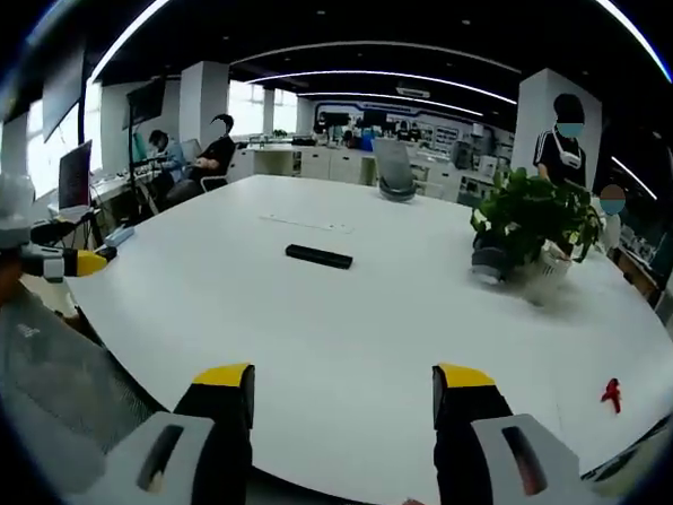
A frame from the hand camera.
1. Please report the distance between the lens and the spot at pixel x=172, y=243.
55.0 centimeters from the camera.
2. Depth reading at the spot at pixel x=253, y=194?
Looks like 94.3 centimeters.
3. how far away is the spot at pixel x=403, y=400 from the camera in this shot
24.4 centimeters or so.
